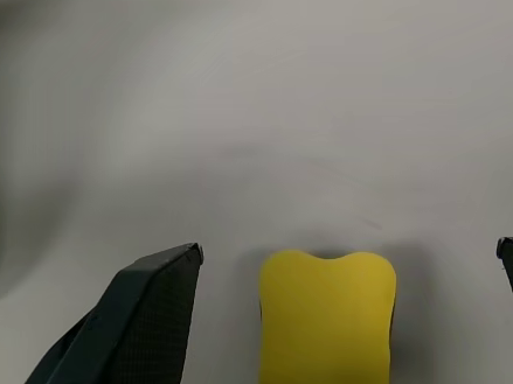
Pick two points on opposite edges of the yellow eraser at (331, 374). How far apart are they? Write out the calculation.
True size ≈ 3.0 cm
Edge pixels: (258, 373), (389, 375)
Size in pixels = √((389 - 258)² + (375 - 373)²) = 131 px
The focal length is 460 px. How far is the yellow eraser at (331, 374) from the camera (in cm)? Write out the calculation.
Distance = focal length · true size / size in pixels = 460 · 3.0 / 131 = 10.5 cm
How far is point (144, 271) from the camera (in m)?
0.076
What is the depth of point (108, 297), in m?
0.070
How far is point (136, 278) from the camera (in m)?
0.074
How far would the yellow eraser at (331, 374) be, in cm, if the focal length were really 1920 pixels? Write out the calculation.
Distance = focal length · true size / size in pixels = 1920 · 3.0 / 131 = 44.0 cm
